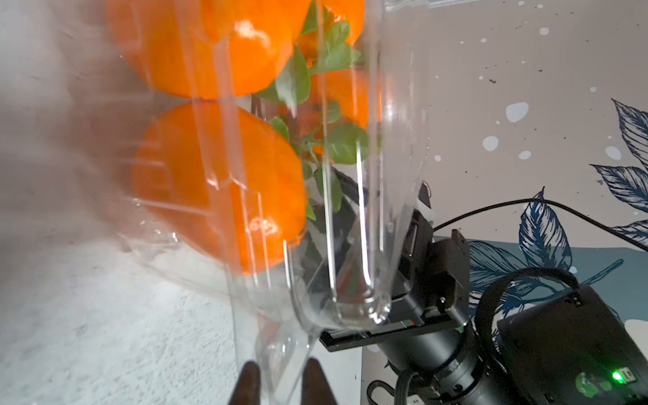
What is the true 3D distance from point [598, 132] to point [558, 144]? About 5.1cm.
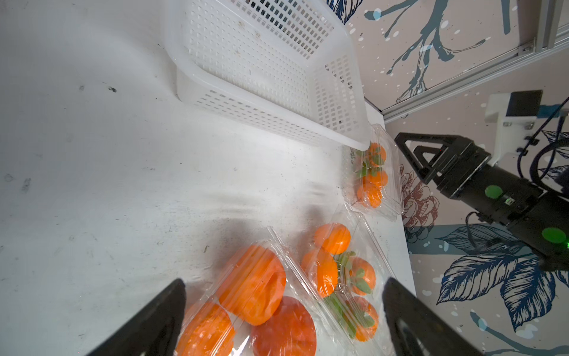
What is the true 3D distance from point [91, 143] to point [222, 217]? About 14.9cm.
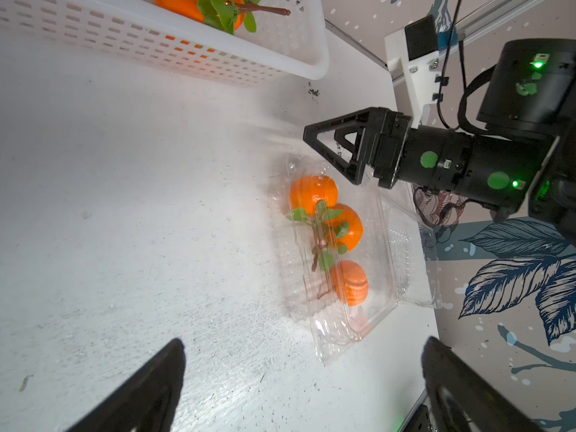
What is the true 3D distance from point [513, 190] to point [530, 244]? About 42.7cm.
